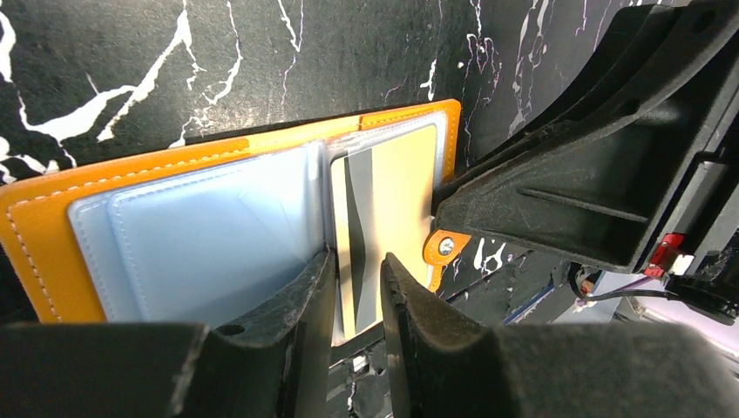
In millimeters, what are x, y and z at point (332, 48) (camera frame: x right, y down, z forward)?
(-10, -52, 120)

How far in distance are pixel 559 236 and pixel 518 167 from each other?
37 mm

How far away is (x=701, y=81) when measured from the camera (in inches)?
5.00

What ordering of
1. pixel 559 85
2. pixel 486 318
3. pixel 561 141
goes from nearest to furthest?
pixel 561 141, pixel 559 85, pixel 486 318

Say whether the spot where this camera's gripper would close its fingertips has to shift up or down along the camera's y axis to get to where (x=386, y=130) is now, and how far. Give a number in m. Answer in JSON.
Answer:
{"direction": "up", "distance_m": 0.049}

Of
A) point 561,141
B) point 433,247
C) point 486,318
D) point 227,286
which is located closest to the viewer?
point 227,286

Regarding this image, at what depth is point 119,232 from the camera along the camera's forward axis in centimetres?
9.6

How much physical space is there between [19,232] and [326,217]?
85 mm

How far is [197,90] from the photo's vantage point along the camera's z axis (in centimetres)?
9.9

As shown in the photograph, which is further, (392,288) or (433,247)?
(433,247)

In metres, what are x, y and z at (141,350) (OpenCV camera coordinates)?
(-0.019, 0.012, 0.032)

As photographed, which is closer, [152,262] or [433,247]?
[152,262]

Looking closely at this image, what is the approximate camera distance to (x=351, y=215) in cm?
14.2

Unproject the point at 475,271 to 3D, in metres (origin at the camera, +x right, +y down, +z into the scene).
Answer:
(0.074, 0.039, 0.248)

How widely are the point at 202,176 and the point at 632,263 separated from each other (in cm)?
16.1

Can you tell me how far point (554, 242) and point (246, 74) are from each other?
13.4 centimetres

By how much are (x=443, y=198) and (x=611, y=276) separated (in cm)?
43.2

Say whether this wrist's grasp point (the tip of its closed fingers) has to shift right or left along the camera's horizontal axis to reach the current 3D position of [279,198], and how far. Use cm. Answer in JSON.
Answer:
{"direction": "left", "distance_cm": 2.5}

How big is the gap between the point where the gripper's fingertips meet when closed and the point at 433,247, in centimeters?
4.9

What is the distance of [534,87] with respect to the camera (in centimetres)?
21.0

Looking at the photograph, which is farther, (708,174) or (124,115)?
(708,174)

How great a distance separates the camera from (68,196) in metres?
0.09

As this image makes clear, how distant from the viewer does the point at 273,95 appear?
0.371 feet

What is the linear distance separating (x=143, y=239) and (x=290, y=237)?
0.153ft

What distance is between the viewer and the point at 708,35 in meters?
0.12

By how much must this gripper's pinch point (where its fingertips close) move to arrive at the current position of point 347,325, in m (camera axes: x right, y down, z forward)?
(-0.004, 0.031, 0.015)

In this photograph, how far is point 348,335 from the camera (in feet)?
0.55
